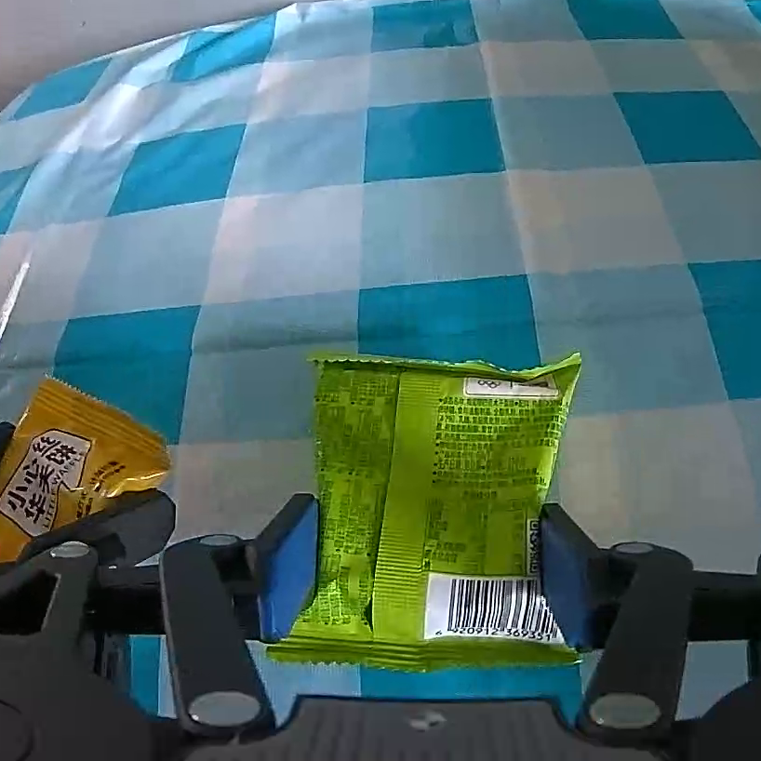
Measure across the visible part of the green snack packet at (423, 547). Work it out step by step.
True size ≈ 6.6 cm
Endpoints: (421, 670), (427, 360)
Size in pixels = sqrt((427 - 421)^2 + (670 - 360)^2) = 310 px
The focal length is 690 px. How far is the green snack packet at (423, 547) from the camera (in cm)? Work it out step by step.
Depth = focal length * true size / size in pixels = 690 * 6.6 / 310 = 14.7 cm
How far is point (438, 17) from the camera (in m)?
0.35
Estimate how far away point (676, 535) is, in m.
0.17
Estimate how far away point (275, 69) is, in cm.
33.4
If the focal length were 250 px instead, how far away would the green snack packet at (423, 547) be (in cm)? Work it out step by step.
Depth = focal length * true size / size in pixels = 250 * 6.6 / 310 = 5.3 cm
